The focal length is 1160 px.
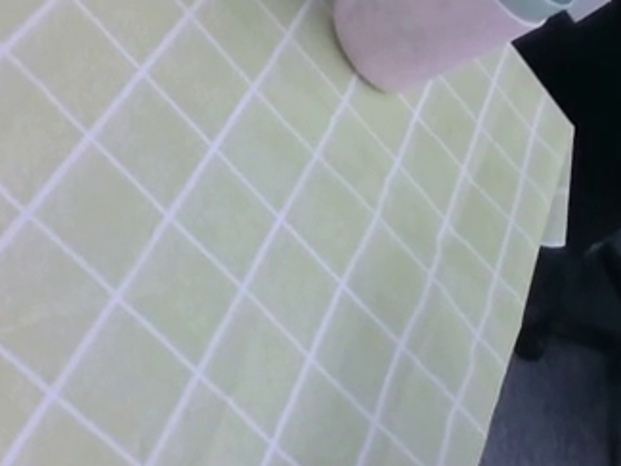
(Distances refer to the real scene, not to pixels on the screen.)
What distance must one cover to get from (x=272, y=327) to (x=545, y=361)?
5.560ft

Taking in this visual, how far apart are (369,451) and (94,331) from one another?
0.416ft

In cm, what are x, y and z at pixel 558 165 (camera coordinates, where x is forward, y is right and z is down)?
(65.5, 14.0, -3.9)

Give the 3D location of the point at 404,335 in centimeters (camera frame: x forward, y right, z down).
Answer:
(48.1, 3.9, 4.2)

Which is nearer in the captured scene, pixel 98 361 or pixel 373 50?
pixel 98 361

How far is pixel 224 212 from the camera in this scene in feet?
1.398

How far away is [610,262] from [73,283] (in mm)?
2007

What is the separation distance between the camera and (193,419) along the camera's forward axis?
37.5 cm

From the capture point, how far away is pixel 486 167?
0.591 meters

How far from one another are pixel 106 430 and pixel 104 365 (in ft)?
0.068

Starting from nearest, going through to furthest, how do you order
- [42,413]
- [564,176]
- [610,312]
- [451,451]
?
1. [42,413]
2. [451,451]
3. [564,176]
4. [610,312]

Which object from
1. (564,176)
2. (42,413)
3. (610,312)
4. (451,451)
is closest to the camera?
(42,413)

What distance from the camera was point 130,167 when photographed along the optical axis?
0.400 metres

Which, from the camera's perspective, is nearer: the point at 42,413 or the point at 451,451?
the point at 42,413

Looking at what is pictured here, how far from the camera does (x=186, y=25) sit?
1.485 ft

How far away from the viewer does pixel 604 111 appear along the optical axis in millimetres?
1111

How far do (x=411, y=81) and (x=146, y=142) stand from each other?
0.542ft

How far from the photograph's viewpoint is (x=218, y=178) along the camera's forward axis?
1.417 feet

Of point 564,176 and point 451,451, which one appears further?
point 564,176

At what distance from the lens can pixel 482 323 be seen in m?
0.529

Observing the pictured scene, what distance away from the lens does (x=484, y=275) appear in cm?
54.7

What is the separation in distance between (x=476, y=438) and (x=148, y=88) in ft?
0.659

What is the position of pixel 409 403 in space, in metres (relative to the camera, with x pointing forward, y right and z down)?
(0.465, 0.040, 0.069)
